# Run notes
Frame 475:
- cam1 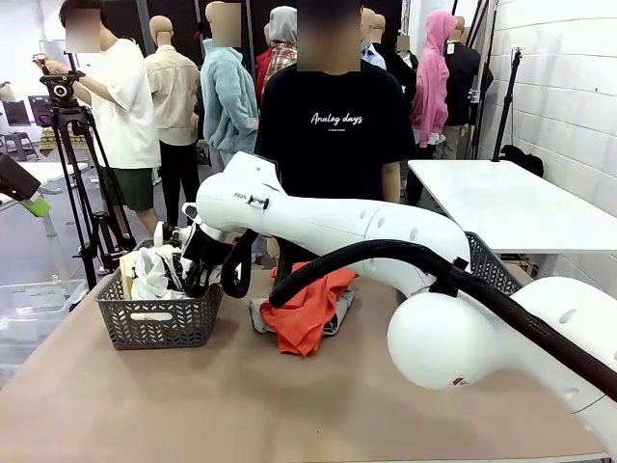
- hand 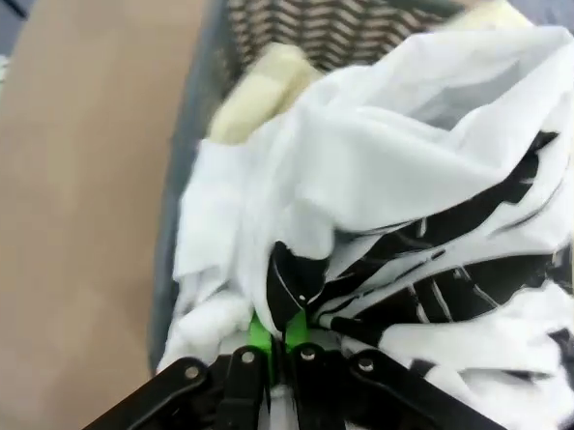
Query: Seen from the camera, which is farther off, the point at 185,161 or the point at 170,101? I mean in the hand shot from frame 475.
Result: The point at 170,101 sits farther back.
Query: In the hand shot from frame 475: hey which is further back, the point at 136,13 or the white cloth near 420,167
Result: the point at 136,13
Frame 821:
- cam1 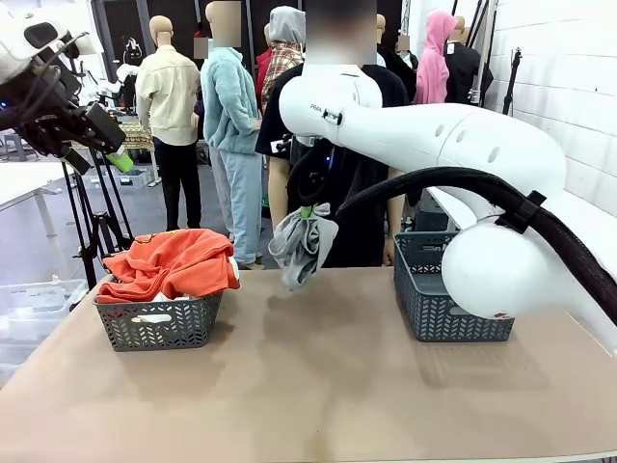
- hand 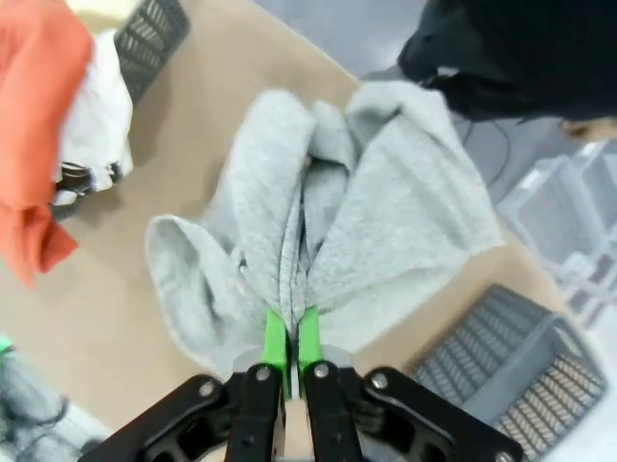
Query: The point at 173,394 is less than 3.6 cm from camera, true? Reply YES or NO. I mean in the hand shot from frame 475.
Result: NO
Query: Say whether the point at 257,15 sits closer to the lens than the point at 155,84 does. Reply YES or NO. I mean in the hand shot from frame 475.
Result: YES
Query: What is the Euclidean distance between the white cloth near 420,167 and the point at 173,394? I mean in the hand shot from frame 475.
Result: About 8.7 cm, straight-line.
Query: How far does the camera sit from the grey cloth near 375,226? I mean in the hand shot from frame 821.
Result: It's about 15.4 cm away.
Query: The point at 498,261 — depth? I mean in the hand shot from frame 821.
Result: I'd estimate 39.2 cm.
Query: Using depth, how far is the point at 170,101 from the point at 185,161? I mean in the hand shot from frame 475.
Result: roughly 14.7 cm
